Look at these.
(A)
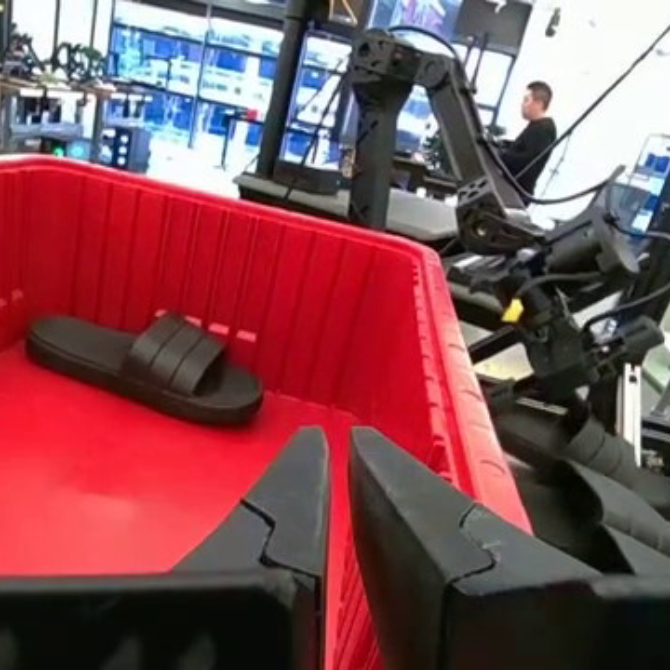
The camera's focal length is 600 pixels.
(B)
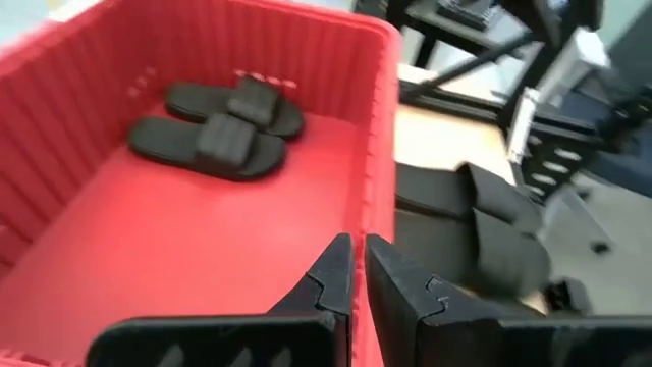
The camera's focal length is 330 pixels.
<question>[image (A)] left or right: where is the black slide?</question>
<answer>left</answer>
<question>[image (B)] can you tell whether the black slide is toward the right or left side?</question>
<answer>left</answer>
